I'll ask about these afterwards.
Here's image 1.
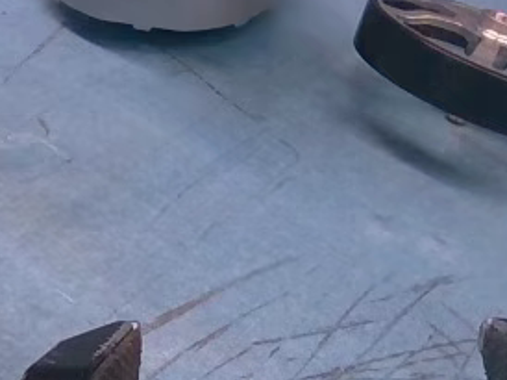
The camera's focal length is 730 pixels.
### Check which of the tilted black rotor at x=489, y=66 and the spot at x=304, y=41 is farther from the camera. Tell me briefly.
The more distant is the spot at x=304, y=41.

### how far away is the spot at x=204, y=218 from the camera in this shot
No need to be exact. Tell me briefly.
It's about 21 cm away.

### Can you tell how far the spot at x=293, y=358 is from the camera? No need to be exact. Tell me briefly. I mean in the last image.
The depth is 18 cm.

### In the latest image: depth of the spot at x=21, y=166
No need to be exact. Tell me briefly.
It's roughly 22 cm from the lens.

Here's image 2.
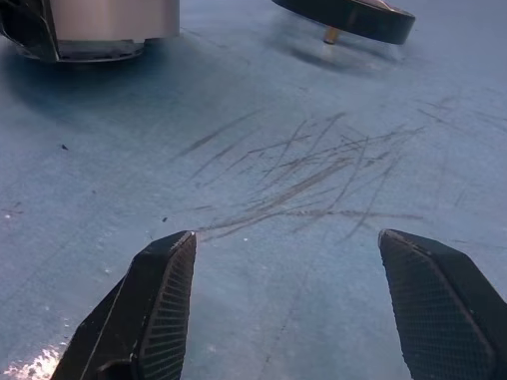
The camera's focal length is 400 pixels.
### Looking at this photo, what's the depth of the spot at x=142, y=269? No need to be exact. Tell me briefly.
The camera is 8 cm from the spot at x=142, y=269.

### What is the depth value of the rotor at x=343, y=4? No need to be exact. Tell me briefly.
Roughly 21 cm from the viewpoint.

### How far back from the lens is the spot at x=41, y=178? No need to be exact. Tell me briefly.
About 14 cm from the camera.

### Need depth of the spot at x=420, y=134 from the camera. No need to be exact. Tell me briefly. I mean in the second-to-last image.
Roughly 25 cm.

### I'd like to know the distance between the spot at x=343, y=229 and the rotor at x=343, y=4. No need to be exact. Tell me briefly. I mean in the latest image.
That's roughly 13 cm.

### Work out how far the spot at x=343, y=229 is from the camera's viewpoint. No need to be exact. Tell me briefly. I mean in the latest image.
Approximately 15 cm.

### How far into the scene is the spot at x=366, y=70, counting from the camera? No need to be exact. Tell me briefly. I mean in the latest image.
I'd say 24 cm.

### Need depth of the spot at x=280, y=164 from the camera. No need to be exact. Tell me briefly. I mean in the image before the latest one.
The camera is 23 cm from the spot at x=280, y=164.

